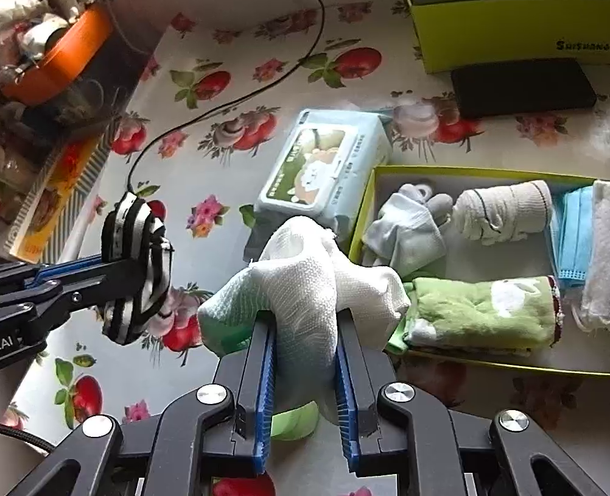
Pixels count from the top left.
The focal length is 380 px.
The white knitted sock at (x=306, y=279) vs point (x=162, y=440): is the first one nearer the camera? No.
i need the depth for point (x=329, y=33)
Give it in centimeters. Approx. 50.7 centimeters.
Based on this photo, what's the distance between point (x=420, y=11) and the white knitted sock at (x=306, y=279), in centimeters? Approx. 35.3 centimeters.
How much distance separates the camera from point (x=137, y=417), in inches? Approx. 13.8 inches.
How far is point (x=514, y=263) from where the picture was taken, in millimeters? Approx. 270 millimeters.
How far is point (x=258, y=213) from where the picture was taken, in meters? Approx. 0.322 meters.
